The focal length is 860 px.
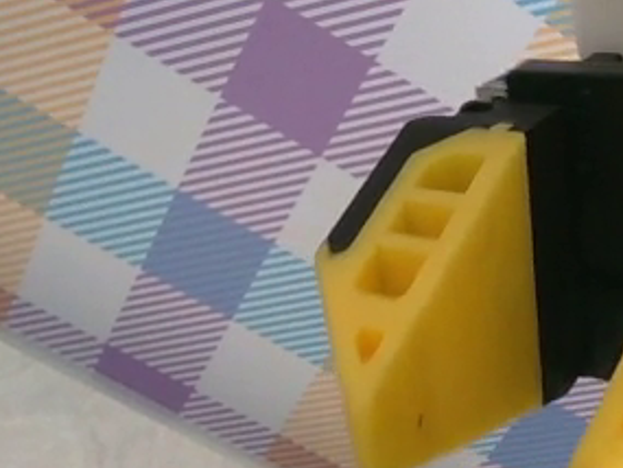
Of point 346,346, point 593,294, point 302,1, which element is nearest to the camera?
point 346,346

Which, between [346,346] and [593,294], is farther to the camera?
[593,294]

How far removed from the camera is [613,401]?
0.333 feet

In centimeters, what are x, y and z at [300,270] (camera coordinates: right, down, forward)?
(-0.7, 3.1, 73.4)

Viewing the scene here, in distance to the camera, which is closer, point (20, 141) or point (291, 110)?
point (291, 110)

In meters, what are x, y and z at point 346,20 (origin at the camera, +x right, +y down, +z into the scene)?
(0.028, -0.151, 0.640)

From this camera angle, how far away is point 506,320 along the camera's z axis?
5.99 inches

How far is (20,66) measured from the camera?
715 mm

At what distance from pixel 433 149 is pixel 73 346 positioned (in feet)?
2.346

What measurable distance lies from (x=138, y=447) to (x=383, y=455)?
2.021ft

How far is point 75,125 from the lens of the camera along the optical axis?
0.725 meters

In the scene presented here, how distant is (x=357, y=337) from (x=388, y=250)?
1.8 centimetres

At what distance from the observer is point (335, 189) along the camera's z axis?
0.697 metres

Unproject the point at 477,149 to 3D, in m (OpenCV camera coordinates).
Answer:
(0.029, -0.015, 0.151)

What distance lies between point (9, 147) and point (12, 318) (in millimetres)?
165

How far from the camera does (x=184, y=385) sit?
0.811 m

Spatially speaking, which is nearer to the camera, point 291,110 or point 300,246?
point 291,110

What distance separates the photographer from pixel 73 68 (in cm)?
70.6

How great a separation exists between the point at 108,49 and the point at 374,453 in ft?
2.013

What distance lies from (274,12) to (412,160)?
517mm

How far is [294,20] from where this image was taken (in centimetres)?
65.0

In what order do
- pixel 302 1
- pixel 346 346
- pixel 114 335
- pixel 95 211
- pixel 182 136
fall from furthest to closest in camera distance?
pixel 114 335 > pixel 95 211 > pixel 182 136 > pixel 302 1 > pixel 346 346

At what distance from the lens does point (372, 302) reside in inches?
5.26
